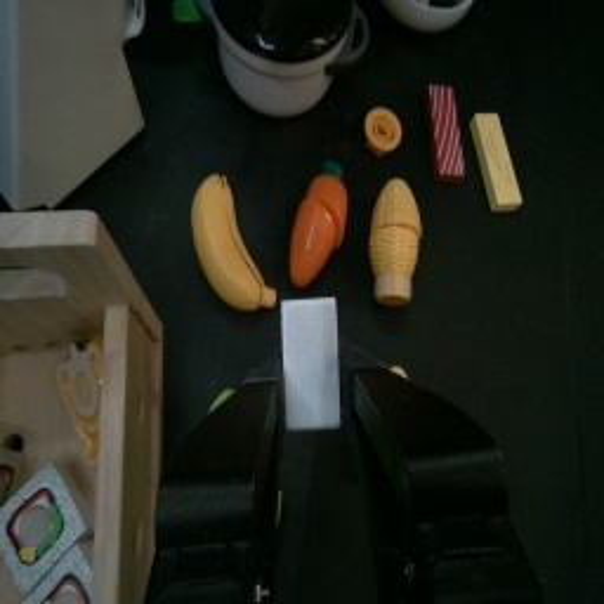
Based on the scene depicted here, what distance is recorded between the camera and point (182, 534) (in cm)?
6.9

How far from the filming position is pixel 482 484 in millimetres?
72
